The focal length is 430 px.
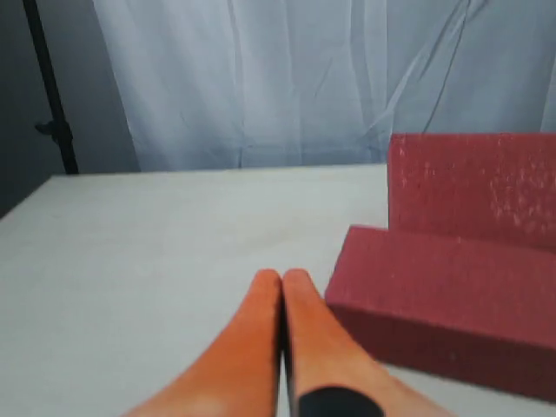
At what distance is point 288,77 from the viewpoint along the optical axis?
0.69 meters

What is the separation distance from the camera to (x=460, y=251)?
387 mm

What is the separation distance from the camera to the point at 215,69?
0.69 metres

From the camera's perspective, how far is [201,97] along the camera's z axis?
0.71 m

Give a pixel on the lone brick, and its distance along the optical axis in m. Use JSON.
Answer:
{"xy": [443, 313], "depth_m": 0.324}

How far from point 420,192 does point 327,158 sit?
0.30 metres

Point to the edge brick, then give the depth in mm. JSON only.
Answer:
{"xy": [473, 192], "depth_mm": 441}

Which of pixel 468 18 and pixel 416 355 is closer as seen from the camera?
pixel 416 355

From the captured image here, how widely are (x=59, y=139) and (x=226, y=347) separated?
2.530ft

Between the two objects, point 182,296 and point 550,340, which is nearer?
point 550,340

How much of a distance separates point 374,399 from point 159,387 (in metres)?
0.32

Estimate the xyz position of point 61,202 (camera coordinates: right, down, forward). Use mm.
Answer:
(-314, 19, 629)

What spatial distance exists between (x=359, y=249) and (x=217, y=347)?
1.087 feet

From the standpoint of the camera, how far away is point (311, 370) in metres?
0.07

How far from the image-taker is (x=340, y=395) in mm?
62

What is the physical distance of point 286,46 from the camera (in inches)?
26.15

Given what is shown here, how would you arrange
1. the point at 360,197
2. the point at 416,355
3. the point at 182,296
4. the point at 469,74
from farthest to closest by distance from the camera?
1. the point at 469,74
2. the point at 360,197
3. the point at 182,296
4. the point at 416,355

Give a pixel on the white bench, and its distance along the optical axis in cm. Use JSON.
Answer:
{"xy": [155, 261], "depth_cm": 48.6}

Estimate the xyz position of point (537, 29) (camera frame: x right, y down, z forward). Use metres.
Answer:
(0.381, -0.235, 0.632)

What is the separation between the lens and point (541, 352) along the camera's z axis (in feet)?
0.97
